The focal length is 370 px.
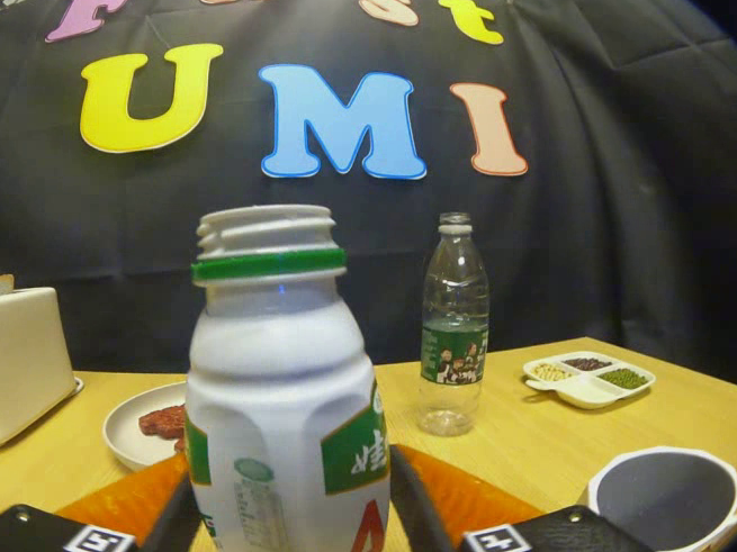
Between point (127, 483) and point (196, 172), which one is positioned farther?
point (196, 172)

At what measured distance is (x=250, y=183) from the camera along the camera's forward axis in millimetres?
642

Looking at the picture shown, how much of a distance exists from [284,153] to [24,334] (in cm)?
56.6

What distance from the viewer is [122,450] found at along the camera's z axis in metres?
0.187

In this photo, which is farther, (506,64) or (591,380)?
(506,64)

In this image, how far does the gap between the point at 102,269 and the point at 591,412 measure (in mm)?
770

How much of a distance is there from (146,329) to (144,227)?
8.53 inches

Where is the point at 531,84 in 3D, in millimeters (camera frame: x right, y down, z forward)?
(489, -627, 841)

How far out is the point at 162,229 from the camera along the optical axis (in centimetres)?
58.5

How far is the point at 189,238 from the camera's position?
1.978 feet

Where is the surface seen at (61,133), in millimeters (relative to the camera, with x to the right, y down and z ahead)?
(-594, -361, 499)

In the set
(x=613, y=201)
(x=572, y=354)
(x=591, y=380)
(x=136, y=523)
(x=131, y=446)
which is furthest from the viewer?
(x=613, y=201)

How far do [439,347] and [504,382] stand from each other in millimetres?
195

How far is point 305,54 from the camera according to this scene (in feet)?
2.229

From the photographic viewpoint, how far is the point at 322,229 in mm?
95

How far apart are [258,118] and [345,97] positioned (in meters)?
0.196

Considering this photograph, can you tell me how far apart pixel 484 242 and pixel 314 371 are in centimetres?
76.9

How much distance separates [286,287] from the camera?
0.086 meters

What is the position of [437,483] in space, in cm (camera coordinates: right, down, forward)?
(2.6, 7.7, 10.3)

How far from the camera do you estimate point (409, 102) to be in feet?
2.458

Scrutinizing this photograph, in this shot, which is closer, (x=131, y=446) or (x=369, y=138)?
(x=131, y=446)

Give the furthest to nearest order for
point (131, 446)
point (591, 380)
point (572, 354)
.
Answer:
point (572, 354)
point (591, 380)
point (131, 446)

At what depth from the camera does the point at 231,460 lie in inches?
2.91
